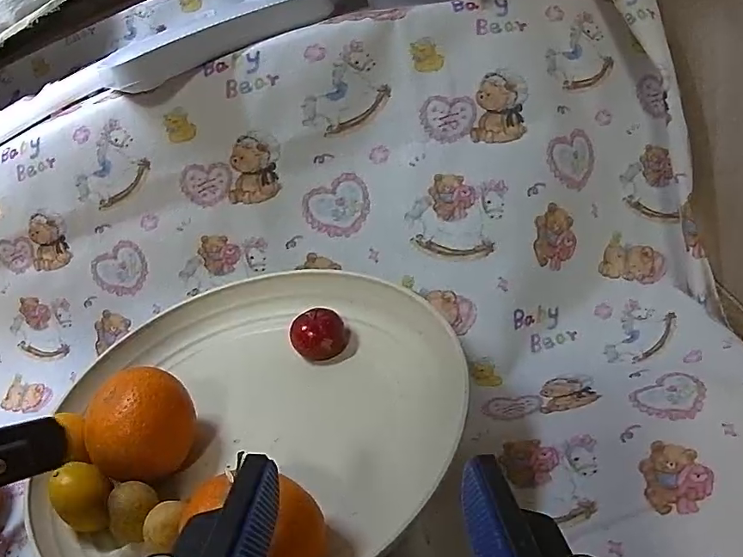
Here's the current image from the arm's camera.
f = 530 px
teleop here, will the small dark red fruit at column 321, row 331 fit between the pads at 50 mm open? Write 1 for yes and 0 for no.
1
How far away does the small dark red fruit at column 321, row 331 sit from the point where this was shot? (Unit: mm)
The camera is 239 mm from the small dark red fruit at column 321, row 331.
How far is the cream plate at column 364, row 428 from me, looking through this camera? (Unit: mm)
Estimated at 208 mm.
Give me the depth of the small yellow fruit at column 77, row 490. (Unit: mm)
Looks like 175 mm.
